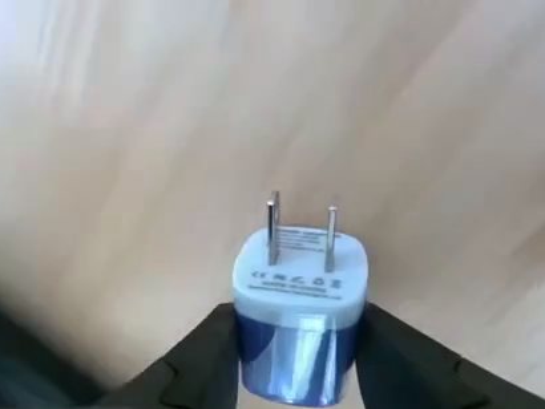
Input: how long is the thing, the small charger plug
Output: 1.6 inches.
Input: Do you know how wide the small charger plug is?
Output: 1.1 inches.
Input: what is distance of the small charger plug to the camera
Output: 3.7 inches.
